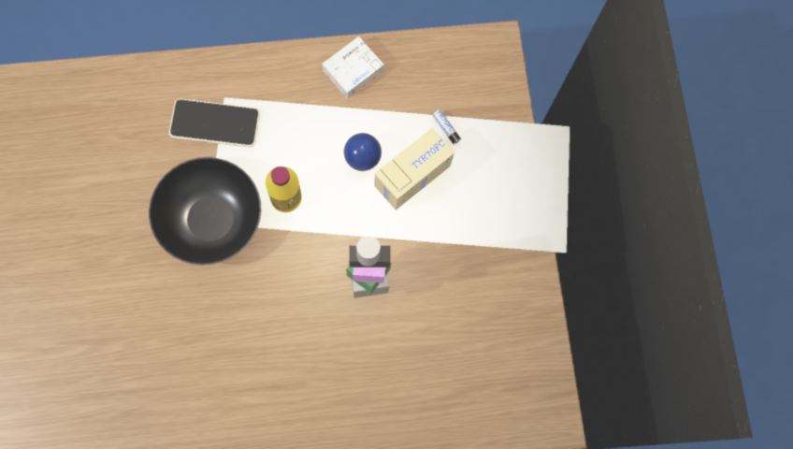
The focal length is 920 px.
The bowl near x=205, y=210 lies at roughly 1.58 m from the camera.
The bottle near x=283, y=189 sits 1.49 m from the camera.
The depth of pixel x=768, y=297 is 2.32 m.
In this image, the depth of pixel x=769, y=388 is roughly 2.26 m.
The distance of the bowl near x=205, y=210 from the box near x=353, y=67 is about 0.36 m.
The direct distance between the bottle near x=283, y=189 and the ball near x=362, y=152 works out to 0.15 m.
